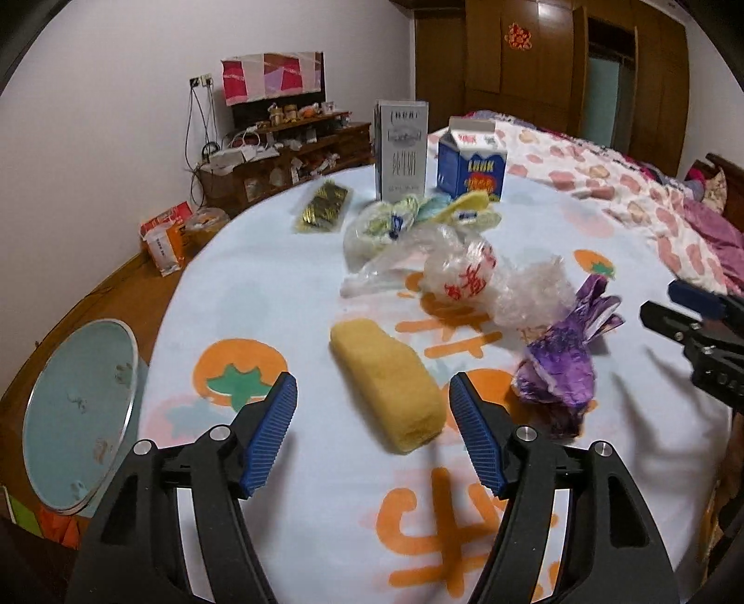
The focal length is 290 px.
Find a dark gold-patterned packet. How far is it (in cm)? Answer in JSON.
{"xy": [323, 207], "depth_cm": 29.7}
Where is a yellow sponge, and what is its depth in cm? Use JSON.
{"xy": [386, 390], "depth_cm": 13.1}
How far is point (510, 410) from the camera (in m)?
0.144
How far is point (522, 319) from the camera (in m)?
0.168
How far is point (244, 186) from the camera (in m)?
1.494
